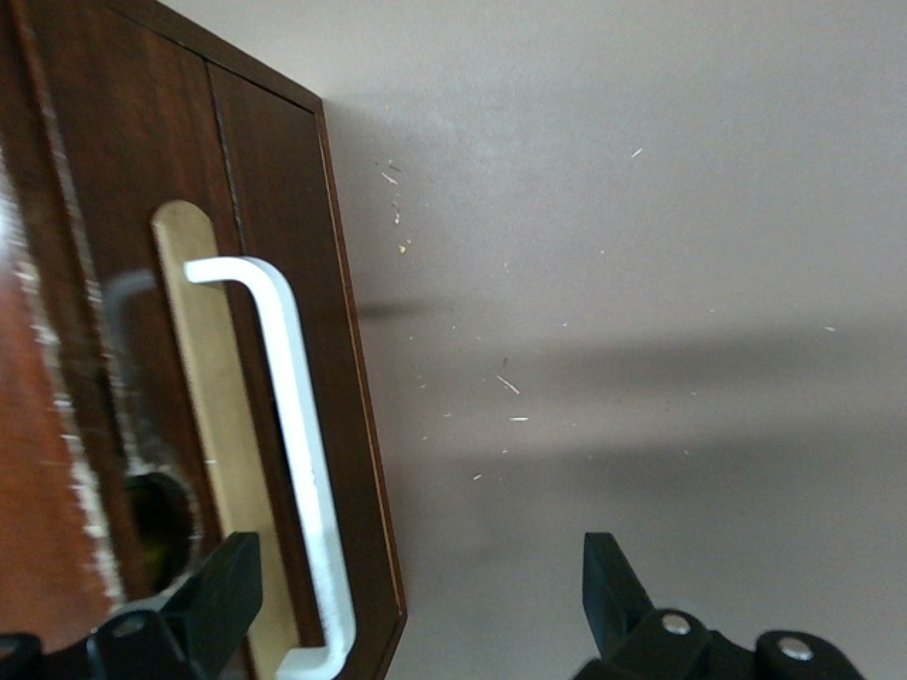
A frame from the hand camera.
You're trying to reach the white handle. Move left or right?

Left.

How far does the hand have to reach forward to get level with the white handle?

0.021 m.

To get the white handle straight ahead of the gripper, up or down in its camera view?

Up.

